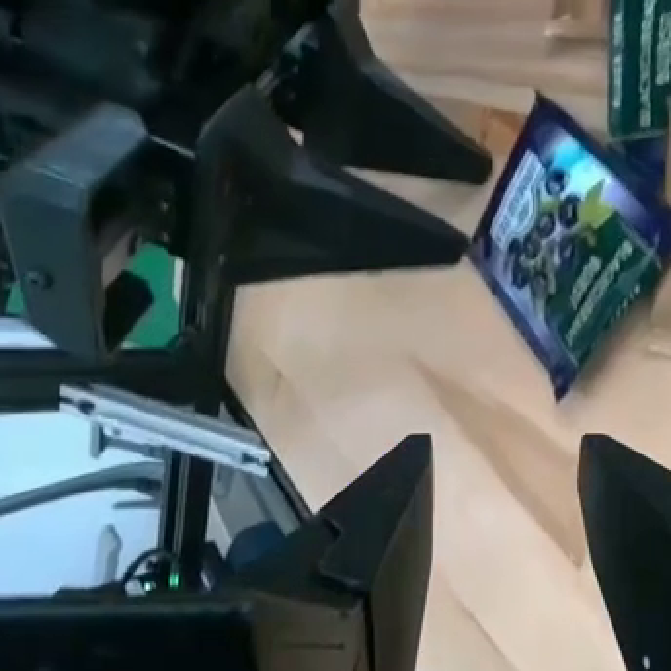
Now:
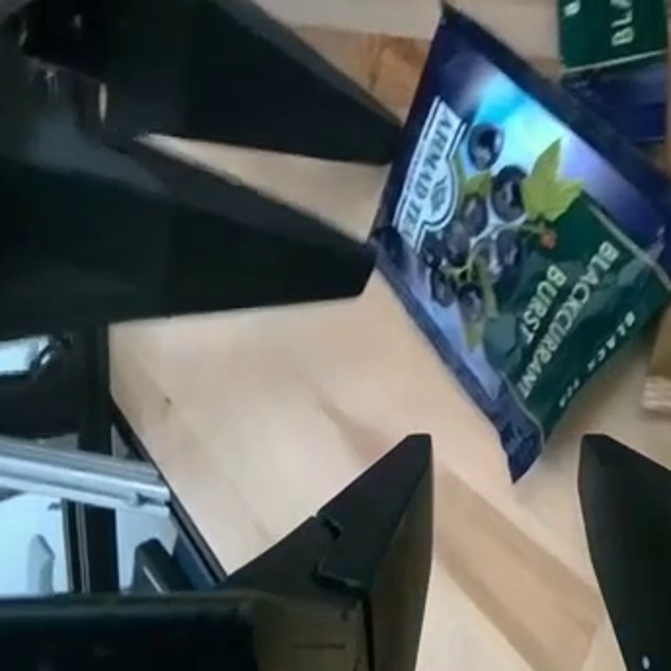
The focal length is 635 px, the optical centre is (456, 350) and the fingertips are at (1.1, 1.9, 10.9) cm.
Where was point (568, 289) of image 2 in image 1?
[601, 273]
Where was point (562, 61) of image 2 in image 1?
[609, 133]
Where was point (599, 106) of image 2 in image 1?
[630, 160]
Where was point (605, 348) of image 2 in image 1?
[621, 309]
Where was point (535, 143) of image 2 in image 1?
[588, 181]
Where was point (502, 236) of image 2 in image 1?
[562, 239]
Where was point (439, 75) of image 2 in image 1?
[531, 136]
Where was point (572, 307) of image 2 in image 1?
[603, 284]
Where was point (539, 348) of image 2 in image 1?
[580, 312]
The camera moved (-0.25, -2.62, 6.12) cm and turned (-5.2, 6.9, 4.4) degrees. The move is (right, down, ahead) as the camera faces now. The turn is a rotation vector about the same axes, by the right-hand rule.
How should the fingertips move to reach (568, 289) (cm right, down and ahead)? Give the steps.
In image 1: (601, 273)
Lens distortion: small
With the camera's turn undone = (601, 273) rotated by (5.2, -6.9, -4.4) degrees = (516, 208)
Shift in y = 208 - 289 = -81 px
Pixels from centre = 208 - 350 = -142 px
Depth = (focal length × move down - pixels from centre × move ahead) / shift = (635 × (-2.62) - (-142) × 6.12) / (-81) = (-1663.7 - (-869.04)) / (-81) = -794.66 / (-81) = 9.8 cm
Right of the camera = (x - centre x) × depth / focal length = (568 - 456) × 9.8 / 635 = 1.7 cm
Down from the camera = (y - centre y) × depth / focal length = (289 - 350) × 9.8 / 635 = -0.9 cm
From the fingertips = (right, down, depth) - fingertips = (1.7, -0.9, 9.8) - (1.1, 1.9, 10.9) = (0.6, -2.8, -1.1) cm
Would closing now pinch that exact spot? no
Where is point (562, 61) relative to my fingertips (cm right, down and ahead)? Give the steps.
In image 1: (609, 133)
Lens distortion: small
With the camera's turn undone = (609, 133) rotated by (5.2, -6.9, -4.4) degrees = (515, 63)
Shift in x = 515 - 562 = -47 px
Pixels from centre = 515 - 456 = 59 px
Depth = (focal length × move right - pixels from centre × move ahead) / shift = (635 × (-0.25) - 59 × 6.12) / (-47) = (-158.75 - 361.08) / (-47) = -519.83 / (-47) = 11.1 cm
Right of the camera = (x - centre x) × depth / focal length = (562 - 456) × 11.1 / 635 = 1.9 cm
Down from the camera = (y - centre y) × depth / focal length = (61 - 350) × 11.1 / 635 = -5.1 cm
From the fingertips = (right, down, depth) - fingertips = (1.9, -5.1, 11.1) - (1.1, 1.9, 10.9) = (0.8, -7.0, 0.2) cm
Would closing now pinch that exact spot? no
